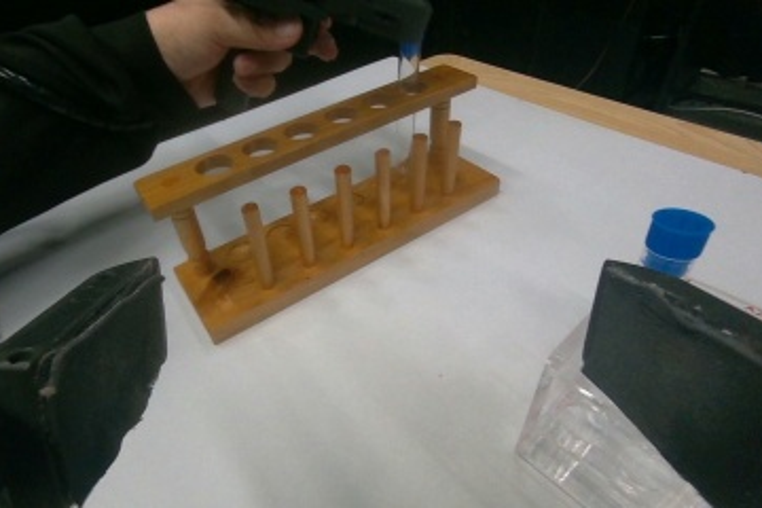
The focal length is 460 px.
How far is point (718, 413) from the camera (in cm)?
6.3
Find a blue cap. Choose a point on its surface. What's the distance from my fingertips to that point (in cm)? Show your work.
Where the fingertips would meet: pixel (363, 280), depth ≈ 11.2 cm
Blue cap: pixel (682, 227), depth ≈ 14.3 cm
Ahead = object depth - fingertip depth = 14.3 - 11.2 = 3.1 cm
Right of the fingertips ≈ 10.2 cm
Down from the fingertips ≈ -1.5 cm
Straight-line distance = √(ahead² + right² + down²) = √(3.1² + 10.2² + (-1.5)²) = 10.8 cm
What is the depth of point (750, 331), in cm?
6.2
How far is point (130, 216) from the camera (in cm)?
38.6
